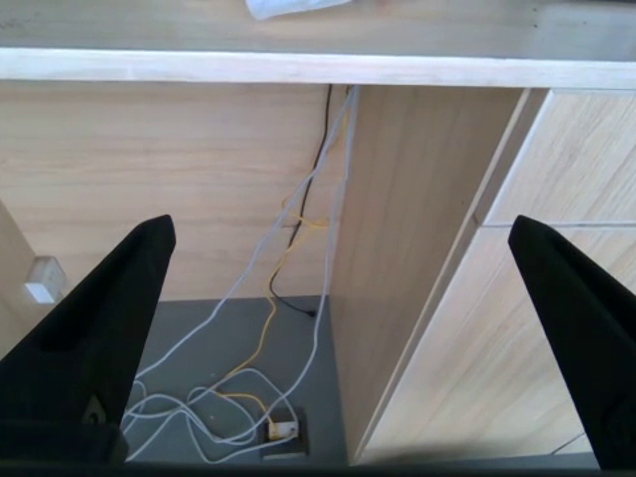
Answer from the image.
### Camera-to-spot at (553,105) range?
Approx. 0.286m.

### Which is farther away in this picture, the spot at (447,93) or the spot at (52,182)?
The spot at (52,182).

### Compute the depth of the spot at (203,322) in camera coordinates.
Approx. 1.207m.

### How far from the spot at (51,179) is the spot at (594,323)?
Approx. 1.038m.

